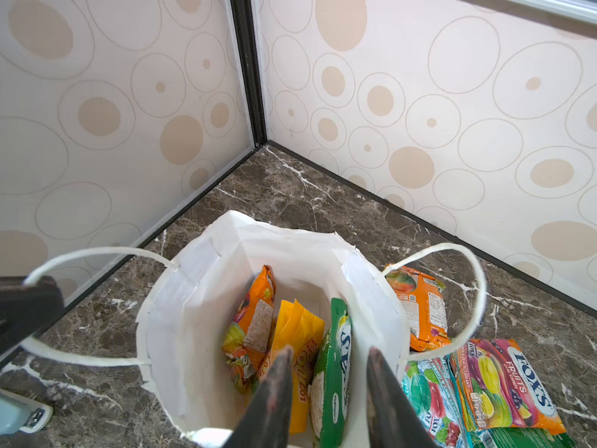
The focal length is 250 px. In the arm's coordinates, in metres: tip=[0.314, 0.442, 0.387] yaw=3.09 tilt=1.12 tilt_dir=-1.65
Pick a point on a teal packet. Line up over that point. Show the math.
Teal packet: at (428, 392)
Going straight down, the gripper lands at: (311, 406)
Gap right in the picture ≈ 0.180 m
Gap up in the picture ≈ 0.021 m
Picture right, in the arm's axes = (cos(yaw), sin(yaw)) = (cos(3.09), sin(3.09)) = (-0.999, 0.052)
Picture up, in the arm's axes = (-sin(yaw), cos(yaw)) = (-0.052, -0.999)
Move = gap right · picture right + gap up · picture up = 0.180 · (-0.999, 0.052) + 0.021 · (-0.052, -0.999) = (-0.181, -0.012) m
Target = tip + move = (0.314, 0.442) + (-0.181, -0.012) = (0.133, 0.430) m
Length of the move = √((-0.181)² + (-0.012)²) = 0.181 m
Lined up to begin with (within 0.02 m)? 0.181 ≥ 0.02, so no
